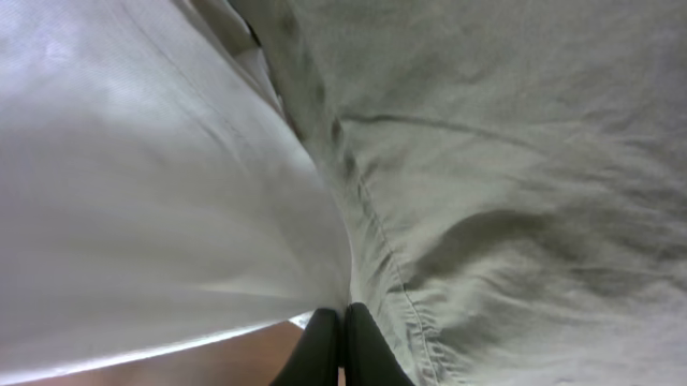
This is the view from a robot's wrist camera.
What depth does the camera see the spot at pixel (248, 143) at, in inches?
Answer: 5in
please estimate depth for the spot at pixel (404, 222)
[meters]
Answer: 0.17m
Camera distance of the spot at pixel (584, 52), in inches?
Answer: 4in
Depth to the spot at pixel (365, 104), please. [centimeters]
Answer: 12cm
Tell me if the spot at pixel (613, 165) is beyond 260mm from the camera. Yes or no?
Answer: No
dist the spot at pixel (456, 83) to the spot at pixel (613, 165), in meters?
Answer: 0.07m
